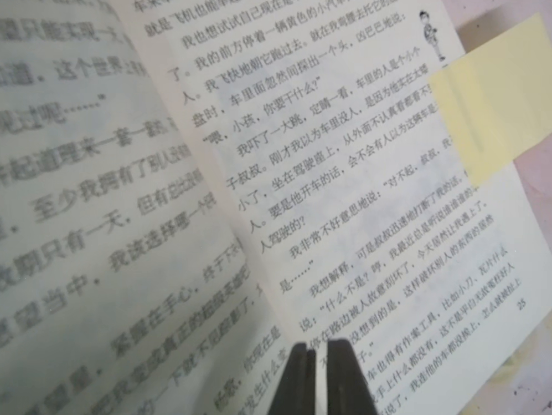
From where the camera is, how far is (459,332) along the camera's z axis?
6.11 inches

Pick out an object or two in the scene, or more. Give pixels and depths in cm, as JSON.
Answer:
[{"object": "book", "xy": [315, 150], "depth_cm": 13.4}, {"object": "note", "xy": [504, 99], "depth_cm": 15.3}]

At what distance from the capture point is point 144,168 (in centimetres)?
10.9

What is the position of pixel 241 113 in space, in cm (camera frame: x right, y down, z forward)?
(-1.1, -3.1, 12.8)

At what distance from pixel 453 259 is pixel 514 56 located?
9.1cm

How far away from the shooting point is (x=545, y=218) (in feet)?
0.61

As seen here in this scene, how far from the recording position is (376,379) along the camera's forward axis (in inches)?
5.77

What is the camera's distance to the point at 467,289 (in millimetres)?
155

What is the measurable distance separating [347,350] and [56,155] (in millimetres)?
76

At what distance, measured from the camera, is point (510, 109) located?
0.15 metres

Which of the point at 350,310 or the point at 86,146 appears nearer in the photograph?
the point at 86,146

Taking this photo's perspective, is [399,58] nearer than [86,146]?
No

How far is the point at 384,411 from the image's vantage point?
5.84 inches

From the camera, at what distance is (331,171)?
0.14 meters

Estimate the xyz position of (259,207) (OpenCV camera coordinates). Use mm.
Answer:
(-5, -1, 131)

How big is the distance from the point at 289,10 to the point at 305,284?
9.3 cm

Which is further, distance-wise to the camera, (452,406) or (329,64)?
(452,406)

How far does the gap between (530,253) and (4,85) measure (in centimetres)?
19.8
